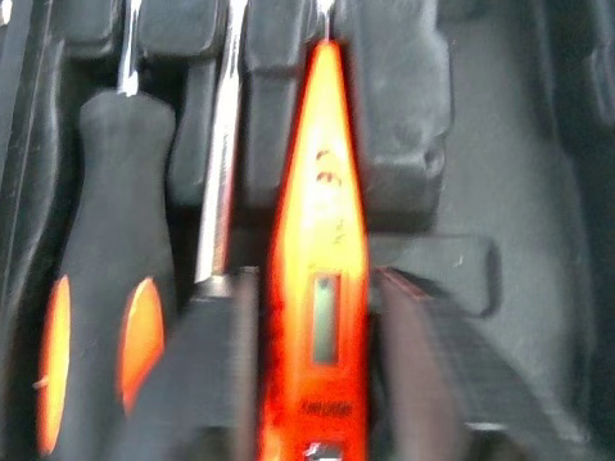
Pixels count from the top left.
Operator: Which is at less depth: the point at 349,437 or the point at 430,287?
(1) the point at 349,437
(2) the point at 430,287
Robot: 1
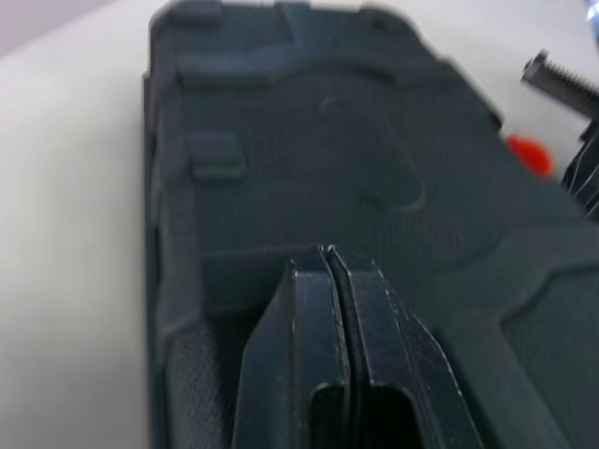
Operator: Which is at less depth: the point at 408,67 or the lid at 302,152?
(1) the point at 408,67
(2) the lid at 302,152
Robot: 2
